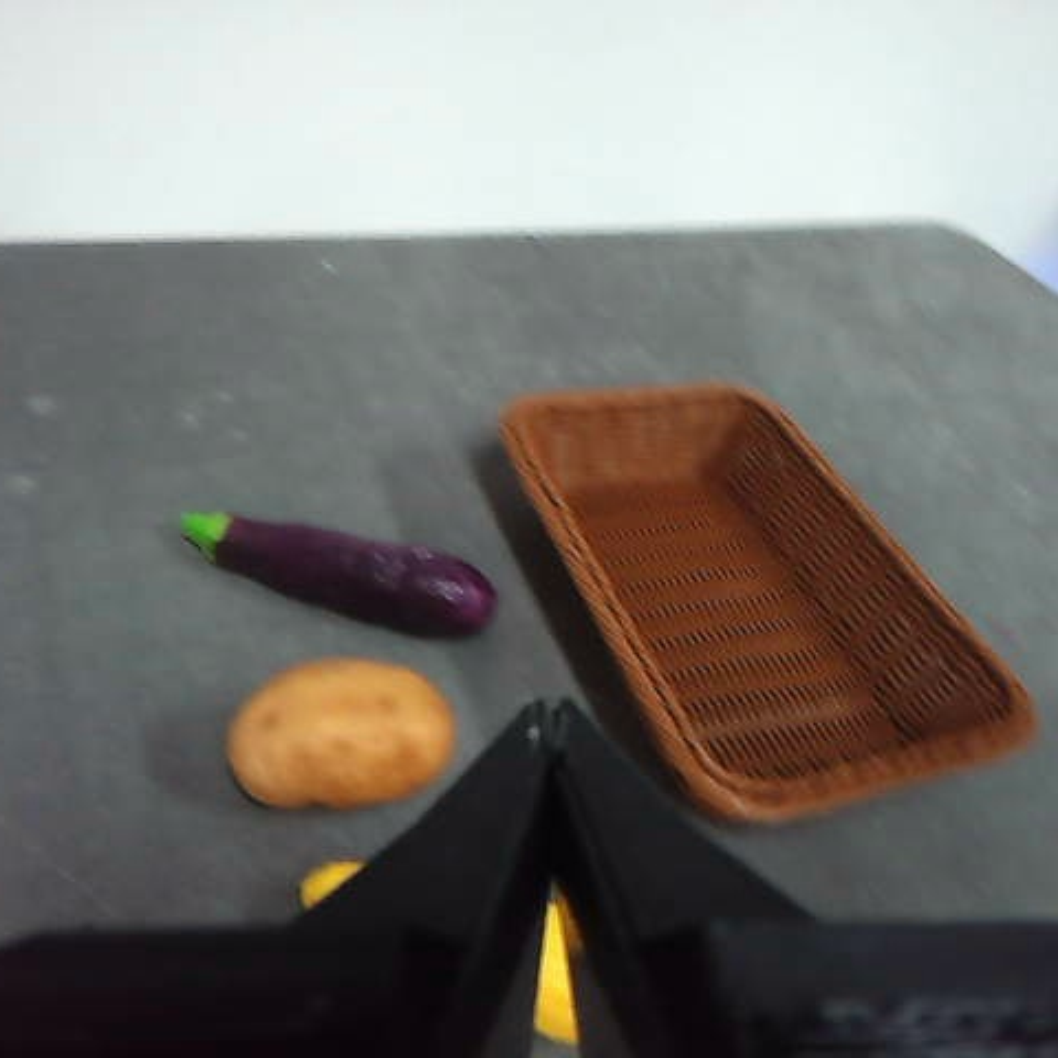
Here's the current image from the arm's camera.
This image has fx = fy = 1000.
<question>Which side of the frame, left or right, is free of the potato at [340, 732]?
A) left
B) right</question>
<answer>B</answer>
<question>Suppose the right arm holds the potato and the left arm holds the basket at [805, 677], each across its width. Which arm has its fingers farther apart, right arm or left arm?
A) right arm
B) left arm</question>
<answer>B</answer>
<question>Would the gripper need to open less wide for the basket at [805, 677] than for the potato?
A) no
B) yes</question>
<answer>A</answer>
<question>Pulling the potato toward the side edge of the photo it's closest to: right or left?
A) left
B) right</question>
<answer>A</answer>
